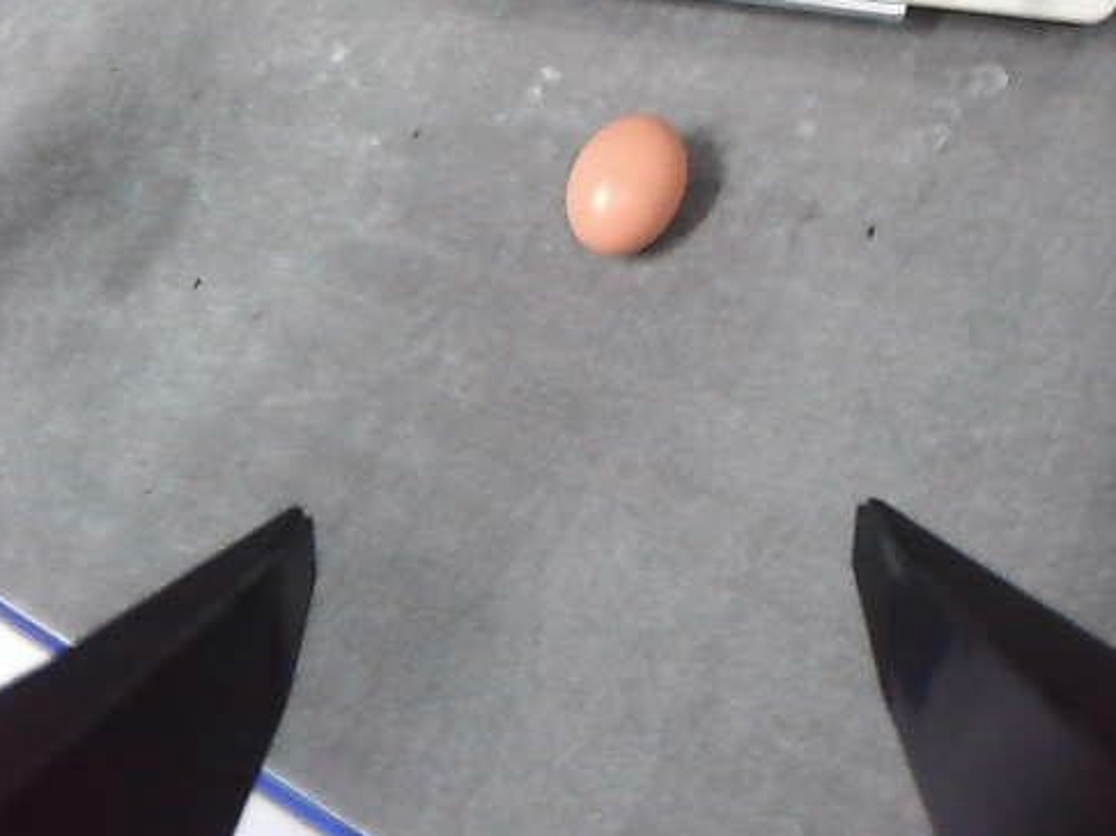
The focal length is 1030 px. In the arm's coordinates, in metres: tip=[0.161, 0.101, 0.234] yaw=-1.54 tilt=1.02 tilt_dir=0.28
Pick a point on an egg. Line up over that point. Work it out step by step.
Egg: at (628, 175)
Going straight down, the gripper lands at: (866, 803)
Gap right in the image ≈ -0.050 m
Gap up in the image ≈ 0.206 m
Image right, in the arm's axes = (cos(yaw), sin(yaw)) = (cos(-1.54), sin(-1.54)) = (0.031, -1.000)
Image up, in the arm's axes = (-sin(yaw), cos(yaw)) = (1.000, 0.031)
Move = gap right · image right + gap up · image up = -0.050 · (0.031, -1.000) + 0.206 · (1.000, 0.031) = (0.204, 0.056) m
Goal = tip + move = (0.161, 0.101) + (0.204, 0.056) = (0.365, 0.157) m
Length of the move = √(0.204² + 0.056²) = 0.212 m
Lined up before moving (within 0.02 m)? 0.212 ≥ 0.02, so no
